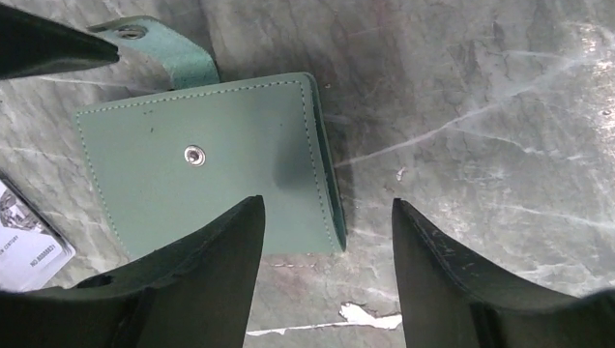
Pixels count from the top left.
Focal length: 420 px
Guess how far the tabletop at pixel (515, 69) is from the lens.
That's 14.1 cm.
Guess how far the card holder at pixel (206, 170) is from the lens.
That's 17.4 cm.
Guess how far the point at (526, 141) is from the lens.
That's 14.9 cm.
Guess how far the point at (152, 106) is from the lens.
That's 16.8 cm.
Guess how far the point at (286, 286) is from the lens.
That's 20.6 cm.
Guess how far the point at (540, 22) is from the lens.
That's 13.4 cm.
